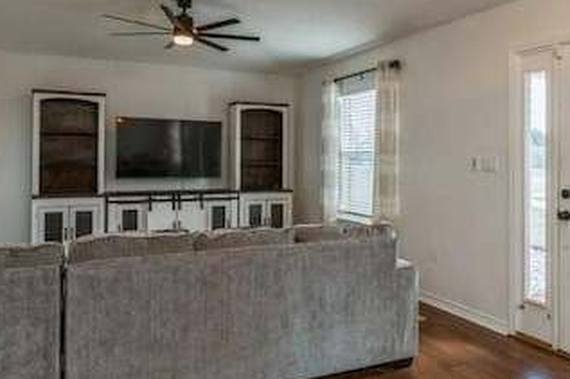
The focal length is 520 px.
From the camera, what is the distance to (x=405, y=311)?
328 cm

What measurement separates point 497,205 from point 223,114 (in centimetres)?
406

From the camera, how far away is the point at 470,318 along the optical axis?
4.26m

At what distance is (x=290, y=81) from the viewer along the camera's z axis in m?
7.26

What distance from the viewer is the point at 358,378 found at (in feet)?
10.5

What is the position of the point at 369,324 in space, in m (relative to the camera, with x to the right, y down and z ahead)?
(0.51, 0.79, 3.18)

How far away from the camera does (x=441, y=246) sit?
4.57m

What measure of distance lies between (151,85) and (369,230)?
431cm

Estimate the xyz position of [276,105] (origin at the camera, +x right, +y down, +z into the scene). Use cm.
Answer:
(-11, -117, 700)

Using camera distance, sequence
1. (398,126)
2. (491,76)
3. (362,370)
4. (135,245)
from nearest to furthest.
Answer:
(135,245)
(362,370)
(491,76)
(398,126)

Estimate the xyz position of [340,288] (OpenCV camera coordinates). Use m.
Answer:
(0.33, 0.56, 3.08)

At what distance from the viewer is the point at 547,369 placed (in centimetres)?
329

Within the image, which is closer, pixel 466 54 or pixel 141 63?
pixel 466 54

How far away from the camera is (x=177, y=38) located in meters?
4.27

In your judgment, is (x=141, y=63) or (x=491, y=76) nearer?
(x=491, y=76)

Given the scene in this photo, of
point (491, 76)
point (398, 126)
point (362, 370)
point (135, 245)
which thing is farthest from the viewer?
point (398, 126)

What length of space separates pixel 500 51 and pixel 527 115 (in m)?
0.56

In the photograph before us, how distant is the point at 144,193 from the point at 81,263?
3.74 m

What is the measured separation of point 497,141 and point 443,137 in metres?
0.64

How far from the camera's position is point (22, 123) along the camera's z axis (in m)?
6.08

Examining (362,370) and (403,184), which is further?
(403,184)

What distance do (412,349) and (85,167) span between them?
435 centimetres

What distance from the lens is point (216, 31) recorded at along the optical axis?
525 centimetres
